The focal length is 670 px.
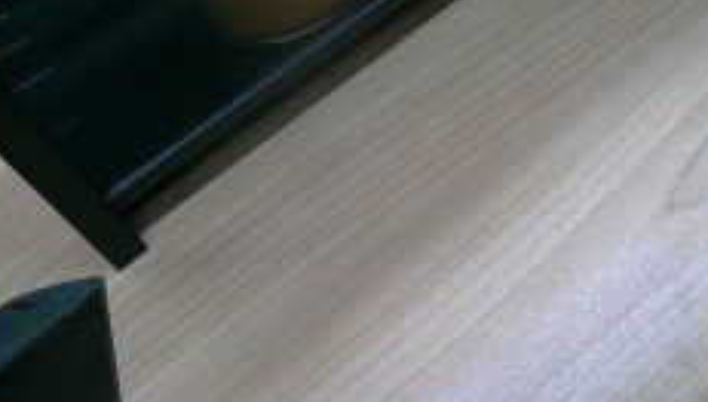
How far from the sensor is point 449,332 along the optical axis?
0.622 ft

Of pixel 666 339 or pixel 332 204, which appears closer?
pixel 666 339

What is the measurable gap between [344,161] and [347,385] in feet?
0.313

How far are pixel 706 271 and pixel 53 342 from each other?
6.46 inches

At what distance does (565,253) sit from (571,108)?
0.209 feet

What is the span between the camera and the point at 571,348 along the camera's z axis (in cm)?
17.4

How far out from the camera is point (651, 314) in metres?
0.173

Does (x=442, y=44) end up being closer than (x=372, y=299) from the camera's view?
No

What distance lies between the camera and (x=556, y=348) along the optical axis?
0.176 m

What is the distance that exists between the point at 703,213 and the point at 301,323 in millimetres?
124

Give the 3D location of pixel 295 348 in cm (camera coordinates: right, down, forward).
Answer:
(-1.8, 4.6, 20.4)

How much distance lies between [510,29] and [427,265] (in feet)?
0.395

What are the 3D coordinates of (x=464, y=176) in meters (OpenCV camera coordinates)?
(0.038, -0.008, 0.230)

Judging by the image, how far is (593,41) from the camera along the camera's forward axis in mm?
255

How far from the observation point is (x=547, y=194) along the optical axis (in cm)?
21.2

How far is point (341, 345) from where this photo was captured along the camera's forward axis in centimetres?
19.9

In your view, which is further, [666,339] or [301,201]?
[301,201]

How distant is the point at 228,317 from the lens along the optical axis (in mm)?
221

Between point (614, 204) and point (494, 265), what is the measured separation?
0.134 feet

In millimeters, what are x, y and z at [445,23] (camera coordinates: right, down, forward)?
(40, -76, 296)

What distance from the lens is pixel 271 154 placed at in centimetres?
27.4
